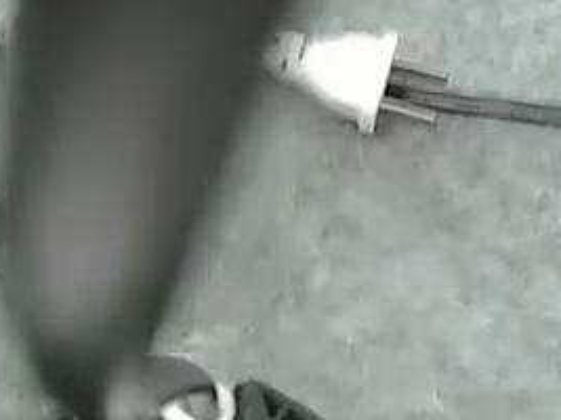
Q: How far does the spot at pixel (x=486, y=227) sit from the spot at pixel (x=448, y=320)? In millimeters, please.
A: Somewhere around 28 mm.
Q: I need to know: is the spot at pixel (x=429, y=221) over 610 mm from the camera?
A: No.
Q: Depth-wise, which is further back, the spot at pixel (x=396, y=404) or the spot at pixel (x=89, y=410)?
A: Probably the spot at pixel (x=396, y=404).
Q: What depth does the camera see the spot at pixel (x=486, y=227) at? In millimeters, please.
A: I'd say 244 mm.
